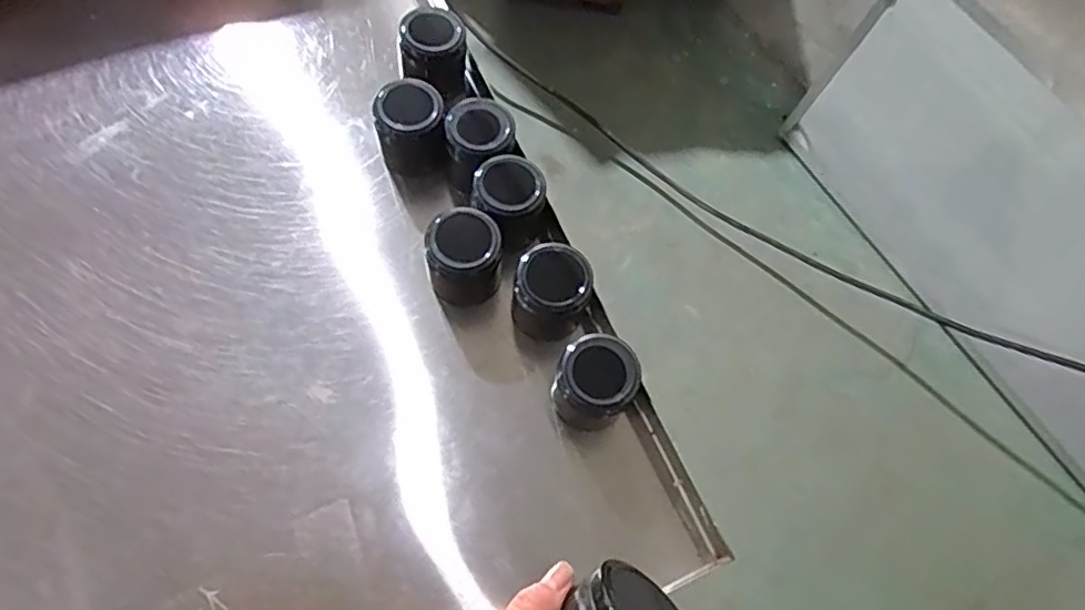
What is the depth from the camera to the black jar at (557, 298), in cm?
59.9
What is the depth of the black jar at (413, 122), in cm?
64.9
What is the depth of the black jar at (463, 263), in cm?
60.5
